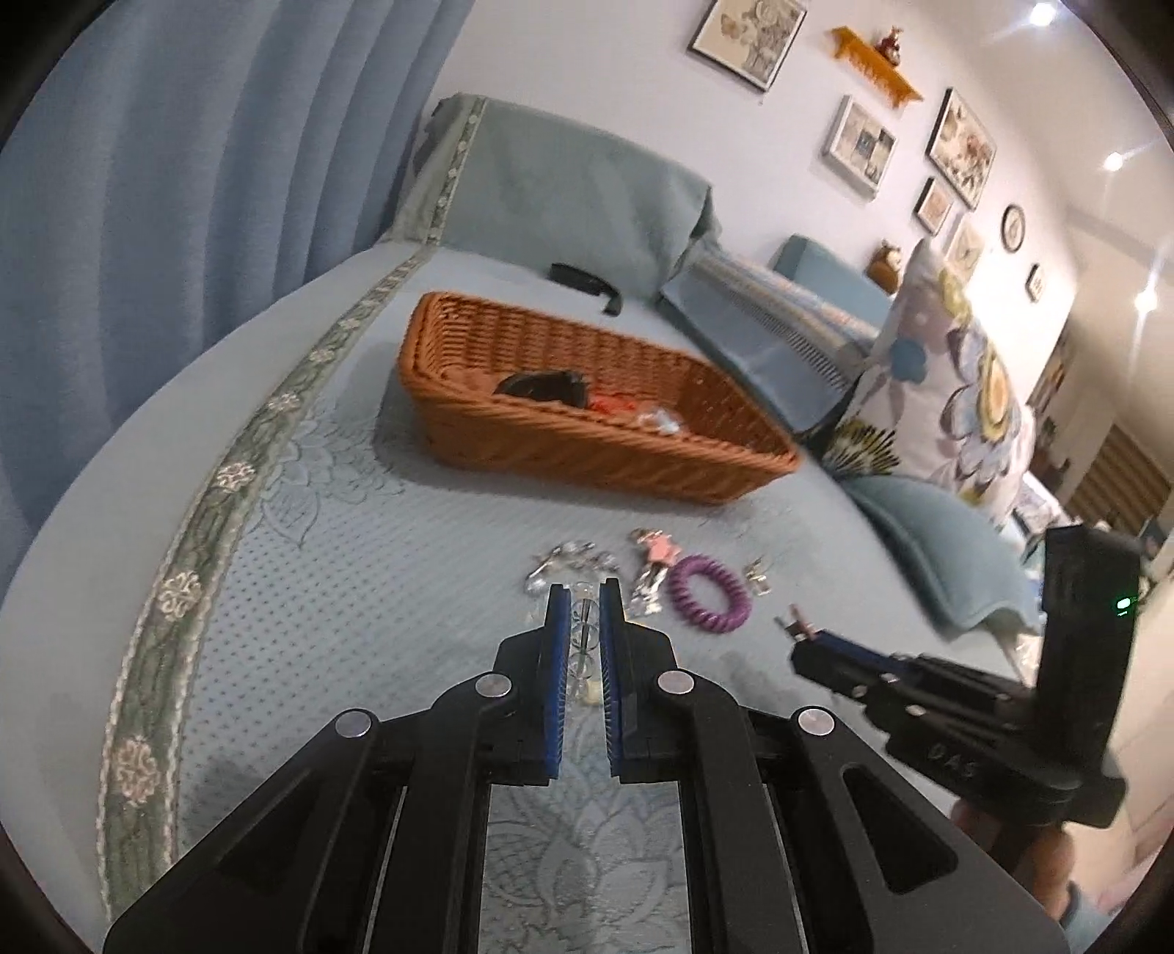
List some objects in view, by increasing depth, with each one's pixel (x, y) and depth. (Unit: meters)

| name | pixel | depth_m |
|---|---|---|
| purple spiral hair tie | [740, 602] | 0.252 |
| small metal charm | [662, 553] | 0.260 |
| small metal charm | [759, 585] | 0.282 |
| black plastic object | [568, 387] | 0.288 |
| brown wicker basket | [456, 349] | 0.360 |
| floral pillow | [938, 405] | 0.477 |
| black plastic object | [567, 275] | 1.006 |
| teal cushion | [802, 260] | 1.263 |

